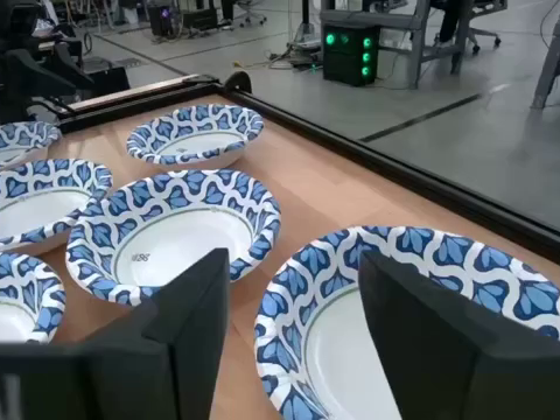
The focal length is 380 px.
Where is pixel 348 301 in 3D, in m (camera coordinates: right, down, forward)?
(0.052, 0.071, 0.298)

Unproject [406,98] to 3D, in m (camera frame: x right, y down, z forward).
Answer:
(1.174, -1.040, 3.627)

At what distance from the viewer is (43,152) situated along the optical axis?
1.680 feet

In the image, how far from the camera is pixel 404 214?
39.4 centimetres

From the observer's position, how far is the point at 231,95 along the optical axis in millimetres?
746

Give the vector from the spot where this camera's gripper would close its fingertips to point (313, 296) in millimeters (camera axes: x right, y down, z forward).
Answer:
(21, 45, 171)

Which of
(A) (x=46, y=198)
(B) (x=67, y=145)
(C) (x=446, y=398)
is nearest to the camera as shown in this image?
(C) (x=446, y=398)

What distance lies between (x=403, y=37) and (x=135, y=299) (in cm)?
445.4

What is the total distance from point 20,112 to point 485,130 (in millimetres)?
3099

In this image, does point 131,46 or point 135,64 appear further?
point 131,46

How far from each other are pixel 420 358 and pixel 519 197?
2.448 metres

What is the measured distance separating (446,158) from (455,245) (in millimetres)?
2547

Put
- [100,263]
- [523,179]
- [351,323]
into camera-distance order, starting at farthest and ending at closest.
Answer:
[523,179]
[100,263]
[351,323]

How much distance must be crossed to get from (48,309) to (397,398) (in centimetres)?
24.6

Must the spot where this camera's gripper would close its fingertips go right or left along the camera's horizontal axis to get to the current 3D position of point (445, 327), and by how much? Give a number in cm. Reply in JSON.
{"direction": "right", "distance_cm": 2.6}

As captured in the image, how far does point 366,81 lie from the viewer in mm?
4057

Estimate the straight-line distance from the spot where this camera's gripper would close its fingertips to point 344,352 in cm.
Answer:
17.6

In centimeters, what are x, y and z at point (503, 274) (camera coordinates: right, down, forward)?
(14.4, 4.2, 25.4)

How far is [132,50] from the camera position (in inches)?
208.32

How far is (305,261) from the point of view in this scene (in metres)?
0.280

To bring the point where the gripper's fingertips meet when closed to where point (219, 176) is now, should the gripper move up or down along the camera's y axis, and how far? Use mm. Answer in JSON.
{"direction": "up", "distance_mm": 54}

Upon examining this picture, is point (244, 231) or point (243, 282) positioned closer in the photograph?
point (243, 282)

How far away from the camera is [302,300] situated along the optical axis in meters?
0.272

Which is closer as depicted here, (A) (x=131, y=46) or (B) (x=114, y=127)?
(B) (x=114, y=127)

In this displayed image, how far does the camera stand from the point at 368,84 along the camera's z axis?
4.083 m

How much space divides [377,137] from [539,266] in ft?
9.100

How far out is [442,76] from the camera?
13.557ft
